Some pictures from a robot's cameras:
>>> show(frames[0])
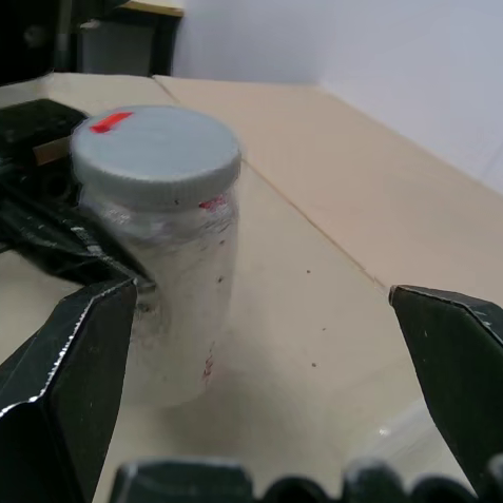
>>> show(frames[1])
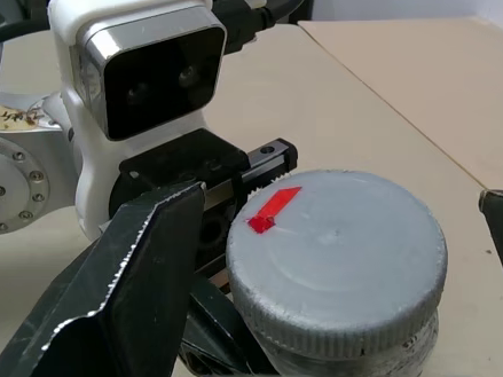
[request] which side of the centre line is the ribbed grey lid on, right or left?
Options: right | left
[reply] right
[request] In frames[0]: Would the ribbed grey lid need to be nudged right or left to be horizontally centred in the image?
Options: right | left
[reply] right
